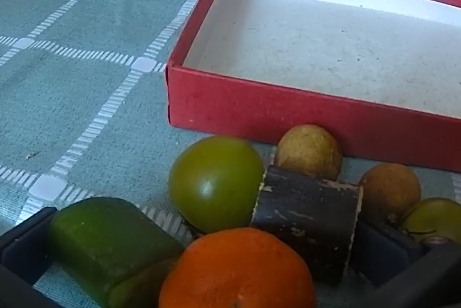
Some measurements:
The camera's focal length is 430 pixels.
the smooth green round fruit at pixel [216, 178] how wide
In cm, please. approx. 3.2 cm
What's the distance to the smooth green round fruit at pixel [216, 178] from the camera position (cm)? approx. 14.2 cm
